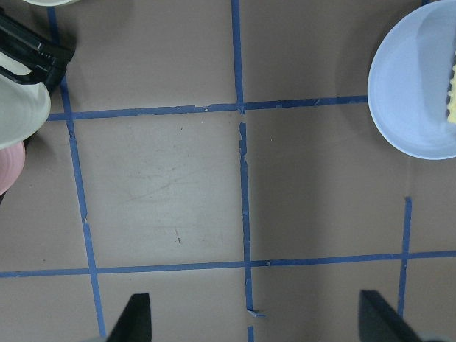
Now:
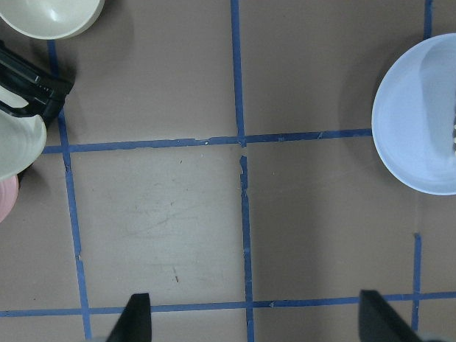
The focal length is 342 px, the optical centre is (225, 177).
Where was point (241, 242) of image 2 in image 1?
[240, 205]
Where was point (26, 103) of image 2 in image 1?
[29, 71]
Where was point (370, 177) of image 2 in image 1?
[364, 142]
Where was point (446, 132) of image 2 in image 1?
[439, 98]
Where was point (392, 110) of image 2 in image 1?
[388, 76]
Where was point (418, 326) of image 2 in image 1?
[406, 285]
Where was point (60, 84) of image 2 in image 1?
[62, 51]
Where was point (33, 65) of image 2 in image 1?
[34, 32]
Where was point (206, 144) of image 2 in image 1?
[206, 111]
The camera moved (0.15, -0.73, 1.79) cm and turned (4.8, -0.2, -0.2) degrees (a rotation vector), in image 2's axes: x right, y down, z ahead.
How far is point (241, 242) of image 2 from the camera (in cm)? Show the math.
Same point in image 1: (240, 205)
Lens distortion: small
Without the rotation = (240, 205) rotated by (-4.8, 0.2, 0.2) degrees = (241, 234)
Parallax in y = 234 − 242 = -8 px, too small to triangulate
Depth by eye ≈ 48.5 cm
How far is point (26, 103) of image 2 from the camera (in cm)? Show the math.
Same point in image 1: (29, 71)
Lens distortion: small
Without the rotation = (29, 71) rotated by (-4.8, 0.2, 0.2) degrees = (35, 101)
Parallax in x = 35 − 26 = 9 px, too small to triangulate
Depth by eye ≈ 43.7 cm
